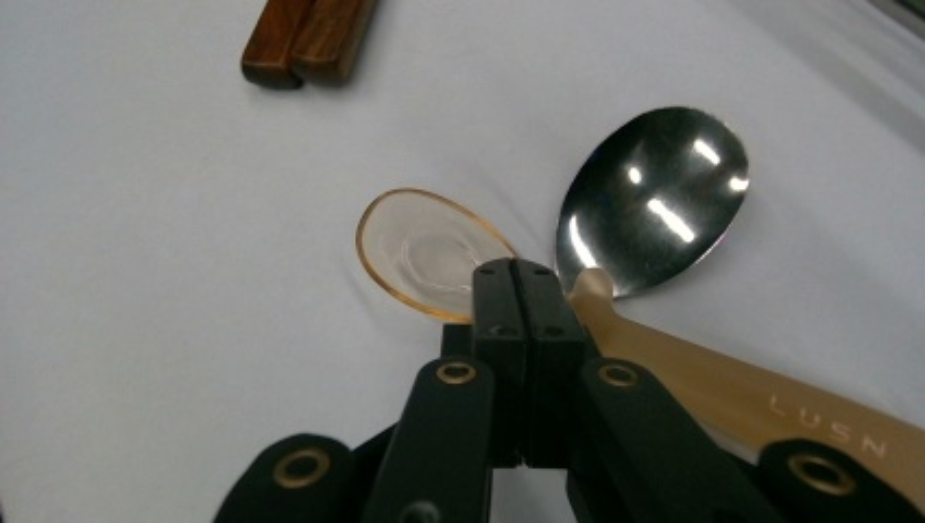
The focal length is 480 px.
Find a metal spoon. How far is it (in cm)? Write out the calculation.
Position in the image: (657, 197)
Edge pixels: (594, 267), (719, 121)
Apparent span = √((719 − 594)² + (267 − 121)²) = 192 px
Real span ≈ 4.3 cm
Depth = focal length × real span / apparent span = 480 × 4.3 / 192 = 10.8 cm
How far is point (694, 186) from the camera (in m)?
0.109
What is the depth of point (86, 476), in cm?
10.9
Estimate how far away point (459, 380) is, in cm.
6.6
